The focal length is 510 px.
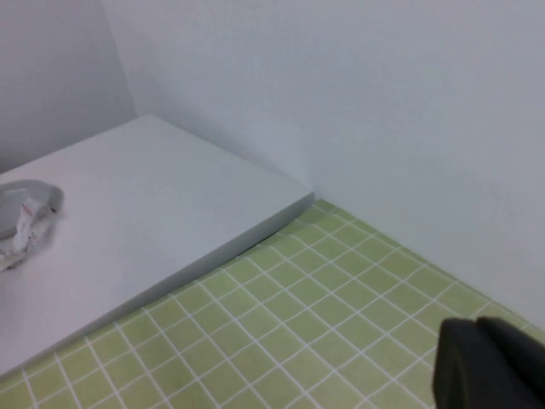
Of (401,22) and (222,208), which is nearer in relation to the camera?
(401,22)

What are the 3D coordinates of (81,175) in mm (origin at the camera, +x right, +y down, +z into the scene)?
(-354, -67, 992)

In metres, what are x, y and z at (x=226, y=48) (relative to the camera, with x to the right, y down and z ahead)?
(-0.064, -0.260, 0.828)

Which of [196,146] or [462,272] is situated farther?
[196,146]

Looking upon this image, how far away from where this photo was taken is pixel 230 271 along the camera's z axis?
28.48 inches

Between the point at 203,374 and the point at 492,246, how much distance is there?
35.6 centimetres

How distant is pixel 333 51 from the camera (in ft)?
2.07

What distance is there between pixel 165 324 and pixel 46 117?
2.358 ft

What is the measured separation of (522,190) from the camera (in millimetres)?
517

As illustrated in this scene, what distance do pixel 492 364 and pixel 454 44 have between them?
0.46 meters

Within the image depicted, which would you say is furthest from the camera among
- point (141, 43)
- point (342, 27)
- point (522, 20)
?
point (141, 43)

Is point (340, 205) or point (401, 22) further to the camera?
point (340, 205)

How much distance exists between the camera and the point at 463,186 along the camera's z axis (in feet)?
1.88

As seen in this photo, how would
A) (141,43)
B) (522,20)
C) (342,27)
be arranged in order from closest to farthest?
(522,20) < (342,27) < (141,43)

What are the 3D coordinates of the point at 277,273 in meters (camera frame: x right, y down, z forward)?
(0.015, 0.087, 0.702)

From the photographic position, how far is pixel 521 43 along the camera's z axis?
440 mm

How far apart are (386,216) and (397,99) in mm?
183

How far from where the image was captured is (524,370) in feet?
0.30

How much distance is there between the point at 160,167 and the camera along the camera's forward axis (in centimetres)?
96.8

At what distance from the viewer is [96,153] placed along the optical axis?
106.5 centimetres

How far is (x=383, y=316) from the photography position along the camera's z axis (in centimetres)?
60.9

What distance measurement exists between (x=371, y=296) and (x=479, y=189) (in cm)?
18.2

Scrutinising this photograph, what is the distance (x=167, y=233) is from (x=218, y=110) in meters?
0.29
